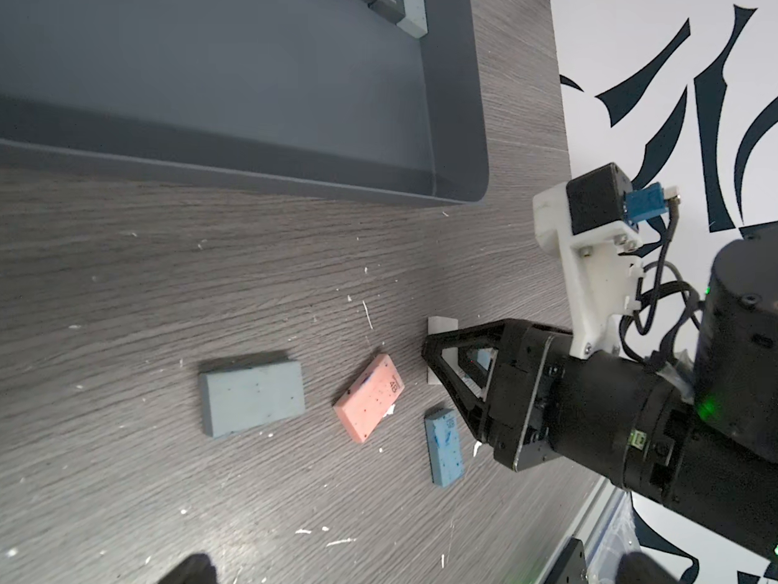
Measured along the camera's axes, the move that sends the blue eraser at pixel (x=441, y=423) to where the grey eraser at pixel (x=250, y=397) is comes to 9.2 cm left, 2.9 cm up and 10.4 cm back.
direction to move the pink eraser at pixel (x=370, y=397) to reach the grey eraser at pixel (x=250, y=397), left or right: left
